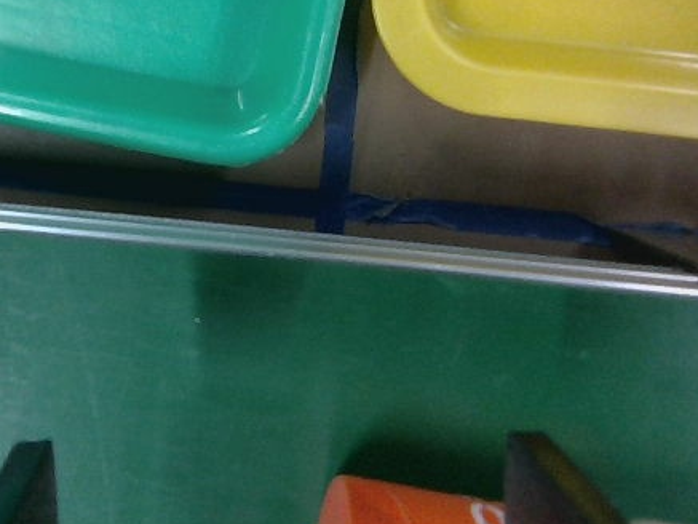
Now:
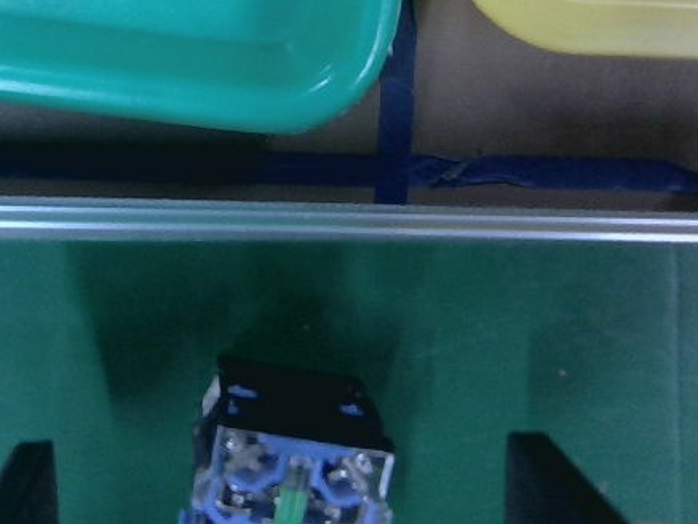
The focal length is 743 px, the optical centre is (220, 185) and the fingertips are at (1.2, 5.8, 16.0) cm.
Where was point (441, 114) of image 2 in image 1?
[377, 159]
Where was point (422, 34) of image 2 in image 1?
[363, 89]
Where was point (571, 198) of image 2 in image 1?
[489, 241]
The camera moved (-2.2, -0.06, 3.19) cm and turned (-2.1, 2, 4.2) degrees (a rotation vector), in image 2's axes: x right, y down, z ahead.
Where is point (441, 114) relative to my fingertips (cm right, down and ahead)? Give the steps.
Same point in image 1: (377, 159)
Lens distortion: small
With the camera's turn undone = (377, 159) rotated by (2.1, -2, -4.2) degrees = (347, 122)
Parallax in x = 347 - 441 = -94 px
Pixels from centre = 347 - 220 = 127 px
Depth = (focal length * move right - pixels from centre * move ahead) / parallax = (743 * (-2.2) - 127 * 3.19) / (-94) = (-1634.6 - 405.13) / (-94) = -2039.73 / (-94) = 21.7 cm
Right of the camera = (x - centre x) * depth / focal length = (441 - 220) * 21.7 / 743 = 6.5 cm
Down from the camera = (y - centre y) * depth / focal length = (114 - 185) * 21.7 / 743 = -2.1 cm
Offset = (right, down, depth) - fingertips = (6.5, -2.1, 21.7) - (1.2, 5.8, 16.0) = (5.3, -7.9, 5.7) cm
Between the fingers? no
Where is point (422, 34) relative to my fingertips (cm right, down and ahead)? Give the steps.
Same point in image 1: (363, 89)
Lens distortion: small
With the camera's turn undone = (363, 89) rotated by (2.1, -2, -4.2) degrees = (329, 53)
Parallax in x = 329 - 422 = -93 px
Pixels from centre = 329 - 220 = 109 px
Depth = (focal length * move right - pixels from centre * move ahead) / parallax = (743 * (-2.2) - 109 * 3.19) / (-93) = (-1634.6 - 347.71) / (-93) = -1982.31 / (-93) = 21.3 cm
Right of the camera = (x - centre x) * depth / focal length = (422 - 220) * 21.3 / 743 = 5.8 cm
Down from the camera = (y - centre y) * depth / focal length = (34 - 185) * 21.3 / 743 = -4.3 cm
Offset = (right, down, depth) - fingertips = (5.8, -4.3, 21.3) - (1.2, 5.8, 16.0) = (4.6, -10.1, 5.3) cm
Between the fingers? no
